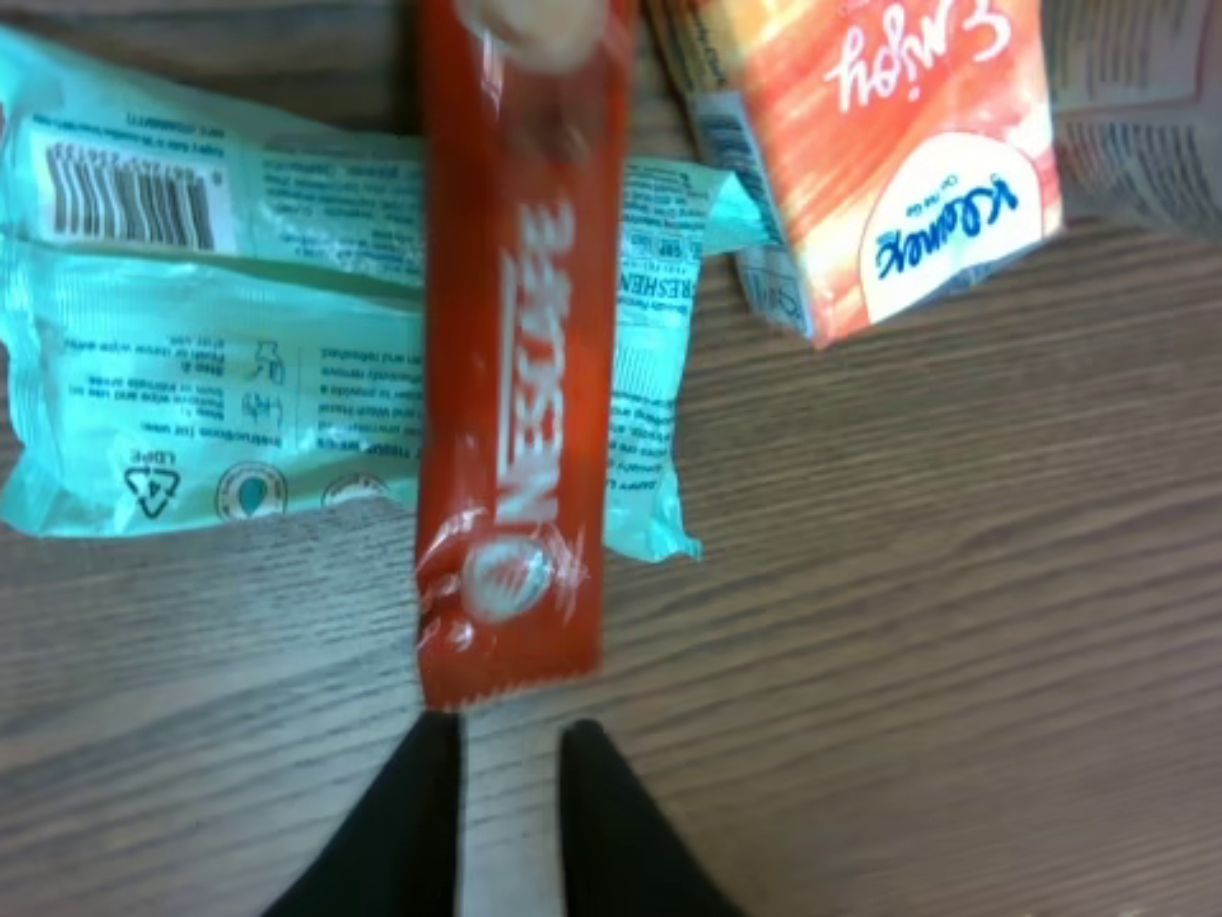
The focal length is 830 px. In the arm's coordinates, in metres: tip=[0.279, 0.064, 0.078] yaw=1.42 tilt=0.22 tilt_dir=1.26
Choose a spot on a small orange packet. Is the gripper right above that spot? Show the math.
Small orange packet: at (525, 59)
Where the gripper would land: (470, 602)
Error right in the picture: about 0.011 m
Error up in the picture: about 0.073 m
Picture right, in the arm's axes = (cos(yaw), sin(yaw)) = (cos(1.42), sin(1.42)) = (0.150, 0.989)
Picture up, in the arm's axes = (-sin(yaw), cos(yaw)) = (-0.989, 0.150)
Move = error right * picture right + error up * picture up = 0.011 * (0.150, 0.989) + 0.073 * (-0.989, 0.150) = (-0.071, 0.022) m
Target = tip + move = (0.279, 0.064) + (-0.071, 0.022) = (0.208, 0.086) m
Distance to move = sqrt((-0.071)^2 + 0.022^2) = 0.074 m
Lined up (within 0.02 m)? 0.074 >= 0.02, so no
